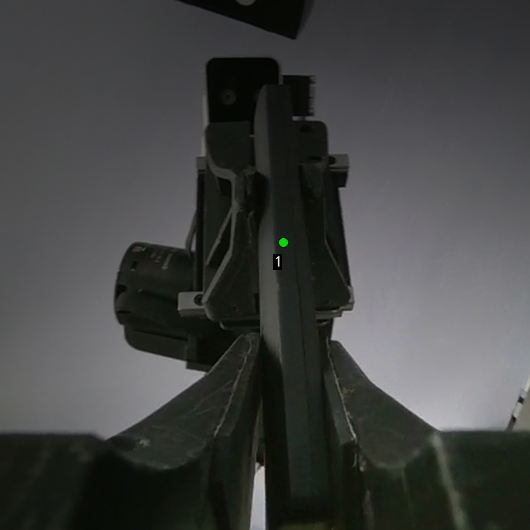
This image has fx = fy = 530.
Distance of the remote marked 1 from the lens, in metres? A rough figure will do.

I'd estimate 0.14 m.

